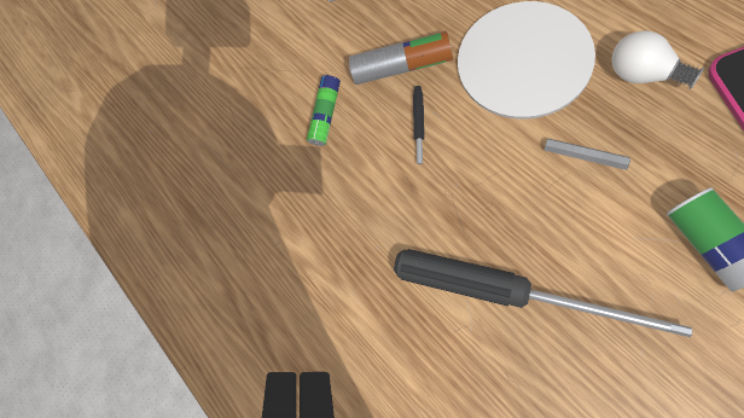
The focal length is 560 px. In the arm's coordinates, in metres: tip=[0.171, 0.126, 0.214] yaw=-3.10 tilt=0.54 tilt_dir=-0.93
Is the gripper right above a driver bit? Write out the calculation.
Driver bit: pixel (587, 154)
Going straight down, the gripper lands at: (418, 367)
Error right in the image ≈ 0.112 m
Error up in the image ≈ 0.122 m
Image right, in the arm's axes = (cos(yaw), sin(yaw)) = (cos(-3.10), sin(-3.10)) = (-0.999, -0.042)
Image up, in the arm's axes = (-sin(yaw), cos(yaw)) = (0.042, -0.999)
Move = error right × image right + error up × image up = 0.112 × (-0.999, -0.042) + 0.122 × (0.042, -0.999) = (-0.107, -0.127) m
New position = tip + move = (0.171, 0.126) + (-0.107, -0.127) = (0.064, -0.001) m
Length of the move = √((-0.107)² + (-0.127)²) = 0.166 m
Lined up (within 0.02 m)? 0.166 ≥ 0.02, so no
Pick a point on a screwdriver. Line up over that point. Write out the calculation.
Screwdriver: pixel (503, 288)
Going straight down, the gripper lands at: (418, 367)
Error right in the image ≈ 0.054 m
Error up in the image ≈ 0.044 m
Image right, in the arm's axes = (cos(yaw), sin(yaw)) = (cos(-3.10), sin(-3.10)) = (-0.999, -0.042)
Image up, in the arm's axes = (-sin(yaw), cos(yaw)) = (0.042, -0.999)
Move = error right × image right + error up × image up = 0.054 × (-0.999, -0.042) + 0.044 × (0.042, -0.999) = (-0.052, -0.046) m
New position = tip + move = (0.171, 0.126) + (-0.052, -0.046) = (0.119, 0.080) m
Length of the move = √((-0.052)² + (-0.046)²) = 0.069 m
Lined up already (within 0.02 m)? 0.069 ≥ 0.02, so no
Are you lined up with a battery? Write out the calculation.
Battery: pixel (714, 234)
Going straight down, the gripper lands at: (418, 367)
Error right in the image ≈ 0.162 m
Error up in the image ≈ 0.066 m
Image right, in the arm's axes = (cos(yaw), sin(yaw)) = (cos(-3.10), sin(-3.10)) = (-0.999, -0.042)
Image up, in the arm's axes = (-sin(yaw), cos(yaw)) = (0.042, -0.999)
Move = error right × image right + error up × image up = 0.162 × (-0.999, -0.042) + 0.066 × (0.042, -0.999) = (-0.159, -0.073) m
New position = tip + move = (0.171, 0.126) + (-0.159, -0.073) = (0.012, 0.053) m
Length of the move = √((-0.159)² + (-0.073)²) = 0.175 m
Lined up (within 0.02 m)? 0.175 ≥ 0.02, so no
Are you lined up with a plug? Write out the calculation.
Plug: pixel (418, 121)
Going straight down, the gripper lands at: (418, 367)
Error right in the image ≈ 0.013 m
Error up in the image ≈ 0.159 m
Image right, in the arm's axes = (cos(yaw), sin(yaw)) = (cos(-3.10), sin(-3.10)) = (-0.999, -0.042)
Image up, in the arm's axes = (-sin(yaw), cos(yaw)) = (0.042, -0.999)
Move = error right × image right + error up × image up = 0.013 × (-0.999, -0.042) + 0.159 × (0.042, -0.999) = (-0.006, -0.159) m
New position = tip + move = (0.171, 0.126) + (-0.006, -0.159) = (0.165, -0.033) m
Length of the move = √((-0.006)² + (-0.159)²) = 0.159 m
Lined up (within 0.02 m)? 0.159 ≥ 0.02, so no
